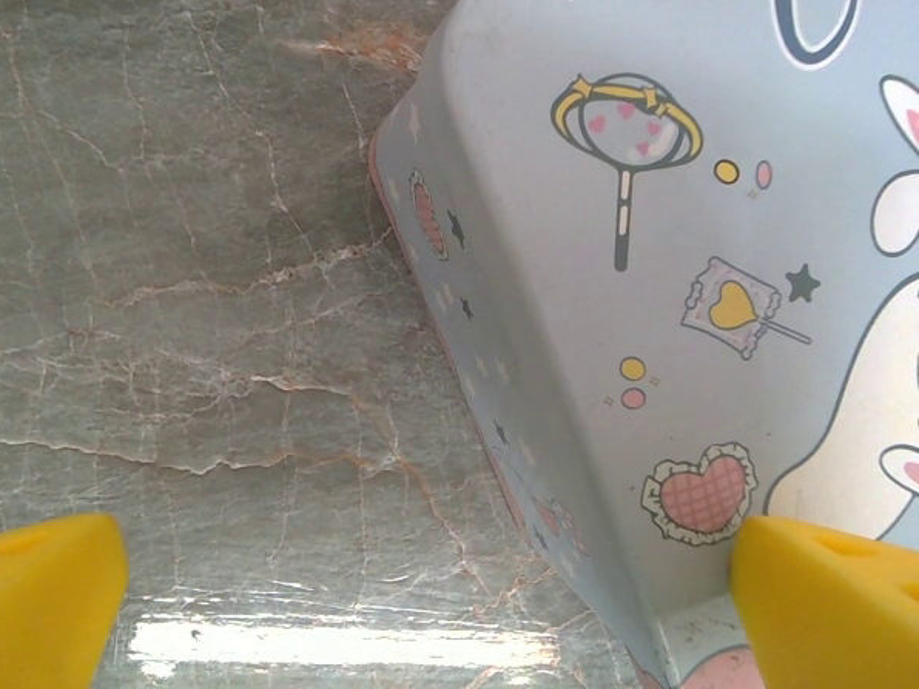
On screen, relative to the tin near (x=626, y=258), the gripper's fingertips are lower.
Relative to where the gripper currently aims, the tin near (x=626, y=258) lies 2.7 cm to the right and 4.3 cm up.
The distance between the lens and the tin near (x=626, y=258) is 8.3 cm.
